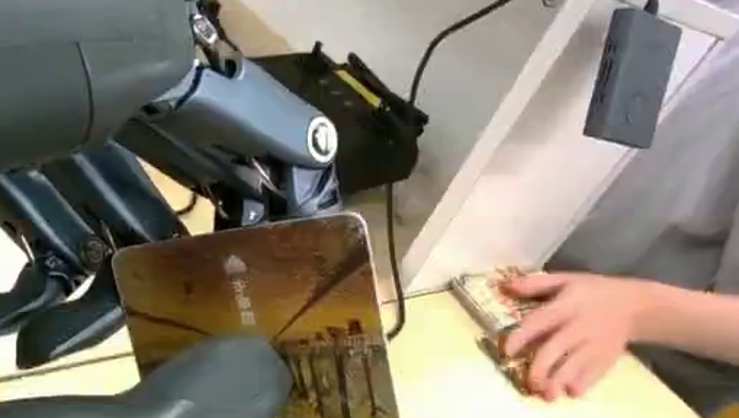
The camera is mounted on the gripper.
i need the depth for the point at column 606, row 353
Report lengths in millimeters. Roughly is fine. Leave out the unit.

538

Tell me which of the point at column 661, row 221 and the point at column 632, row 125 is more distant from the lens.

point at column 661, row 221

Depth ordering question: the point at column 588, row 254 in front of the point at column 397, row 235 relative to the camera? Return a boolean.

false

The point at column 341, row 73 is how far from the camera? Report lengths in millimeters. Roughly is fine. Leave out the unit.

675

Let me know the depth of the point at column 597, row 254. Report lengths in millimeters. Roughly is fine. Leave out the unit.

727

